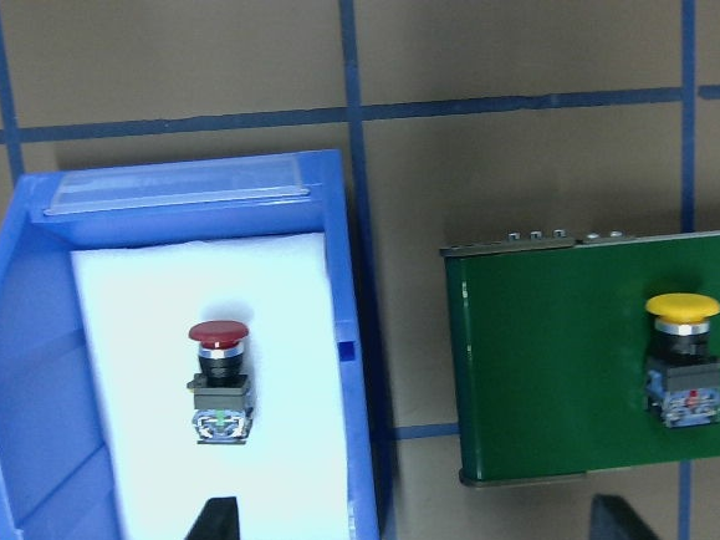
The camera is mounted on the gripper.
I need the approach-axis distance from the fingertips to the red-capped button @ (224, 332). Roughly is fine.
8 in
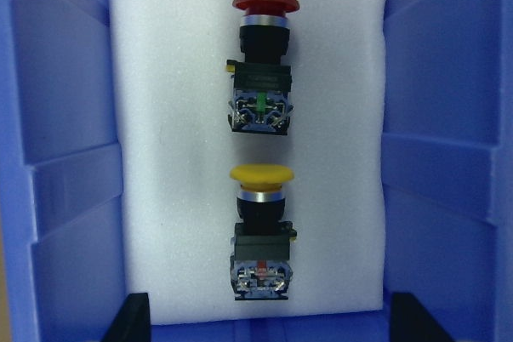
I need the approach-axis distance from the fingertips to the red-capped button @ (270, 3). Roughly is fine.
3 in
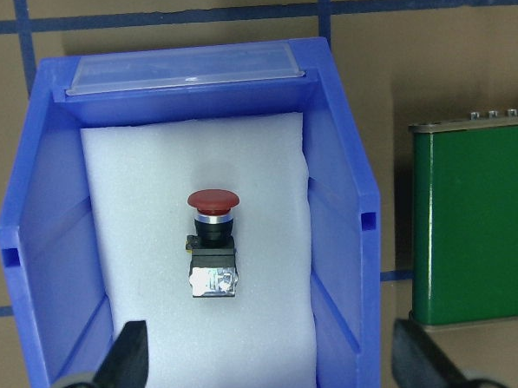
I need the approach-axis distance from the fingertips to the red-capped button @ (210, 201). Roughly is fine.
5 in
